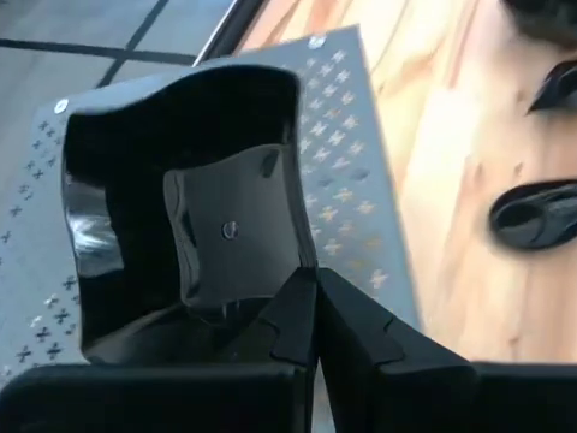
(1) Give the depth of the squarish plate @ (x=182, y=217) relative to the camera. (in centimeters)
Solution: 16.2
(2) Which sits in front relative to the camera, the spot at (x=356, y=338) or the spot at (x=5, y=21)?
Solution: spot at (x=356, y=338)
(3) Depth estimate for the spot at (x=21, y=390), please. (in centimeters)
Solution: 3.5
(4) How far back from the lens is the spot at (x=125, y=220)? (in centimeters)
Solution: 15.6
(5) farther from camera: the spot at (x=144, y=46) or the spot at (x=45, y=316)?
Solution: spot at (x=144, y=46)
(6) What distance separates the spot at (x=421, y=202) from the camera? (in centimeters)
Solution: 31.0
